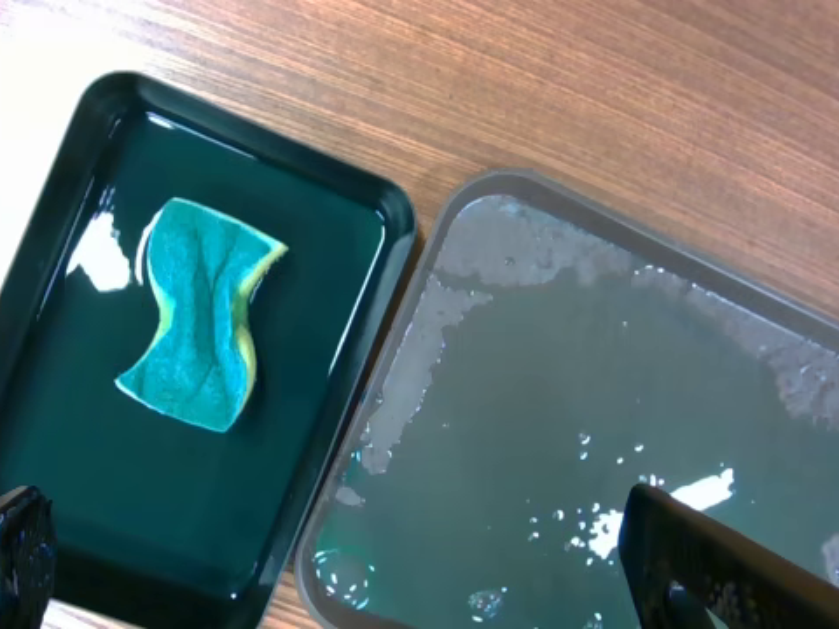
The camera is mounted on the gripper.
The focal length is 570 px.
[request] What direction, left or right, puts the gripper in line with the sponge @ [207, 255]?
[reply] left
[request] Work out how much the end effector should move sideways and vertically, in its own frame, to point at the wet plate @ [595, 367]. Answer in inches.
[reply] 6.5 right / 4.6 down
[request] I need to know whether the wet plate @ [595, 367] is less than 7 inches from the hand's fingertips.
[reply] nope
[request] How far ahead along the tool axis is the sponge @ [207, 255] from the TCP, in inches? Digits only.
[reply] 8.4
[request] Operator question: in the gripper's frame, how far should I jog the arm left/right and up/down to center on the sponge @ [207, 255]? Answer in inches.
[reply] 2.7 left / 1.3 down
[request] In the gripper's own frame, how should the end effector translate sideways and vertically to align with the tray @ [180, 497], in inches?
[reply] 3.6 left / 6.7 down
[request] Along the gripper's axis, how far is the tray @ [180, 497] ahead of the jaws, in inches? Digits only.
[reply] 7.1
